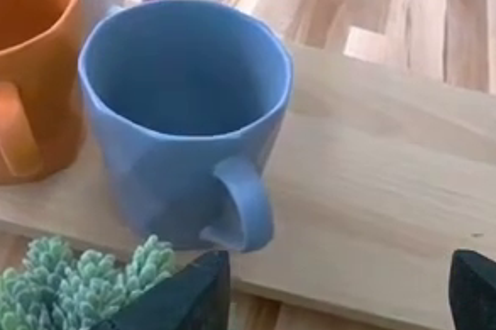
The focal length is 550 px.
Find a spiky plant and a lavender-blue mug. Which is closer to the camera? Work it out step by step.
Spiky plant: at (75, 302), depth ≈ 18.4 cm
Lavender-blue mug: at (183, 109), depth ≈ 29.5 cm
Depths: 18.4 < 29.5
Answer: spiky plant
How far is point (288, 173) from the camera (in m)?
0.327
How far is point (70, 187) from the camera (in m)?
0.294
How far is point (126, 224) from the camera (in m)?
0.286
